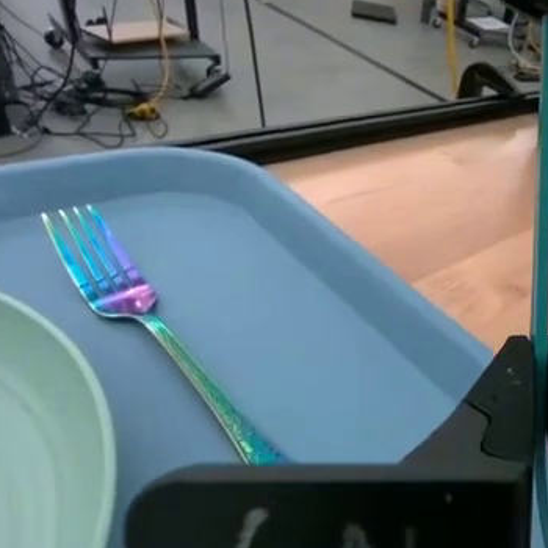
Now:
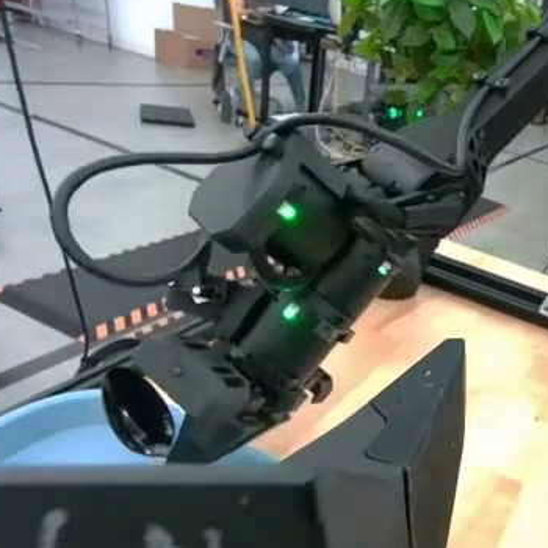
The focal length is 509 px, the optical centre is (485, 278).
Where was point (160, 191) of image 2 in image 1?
[354, 78]
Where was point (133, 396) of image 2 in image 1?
moved
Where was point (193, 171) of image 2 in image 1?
[387, 63]
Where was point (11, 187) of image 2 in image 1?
[240, 60]
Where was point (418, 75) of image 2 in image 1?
out of view
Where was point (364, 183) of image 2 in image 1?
moved
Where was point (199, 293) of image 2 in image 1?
moved
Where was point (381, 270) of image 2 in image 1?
moved
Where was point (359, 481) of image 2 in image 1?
on the gripper
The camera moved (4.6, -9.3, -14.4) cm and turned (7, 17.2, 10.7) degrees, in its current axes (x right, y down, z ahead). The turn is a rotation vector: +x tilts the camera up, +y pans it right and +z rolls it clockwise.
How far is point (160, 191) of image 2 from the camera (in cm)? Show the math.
In image 1: (354, 78)
Lens distortion: small
With the camera's turn undone = (354, 78) rotated by (-7, -17.2, -10.7) degrees = (147, 169)
Disparity in y = 169 - 191 = -22 px
Pixels from centre = 169 - 278 = -109 px
Depth = (focal length * move down - pixels from centre * move ahead) / disparity = (509 * (-9.3) - (-109) * (-14.4)) / (-22) = (-4733.7 - 1569.6) / (-22) = -6303.3 / (-22) = 286.5 cm
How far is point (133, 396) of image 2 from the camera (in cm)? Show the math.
In image 1: it moved, so can't triangulate
Depth by eye ≈ 30.9 cm
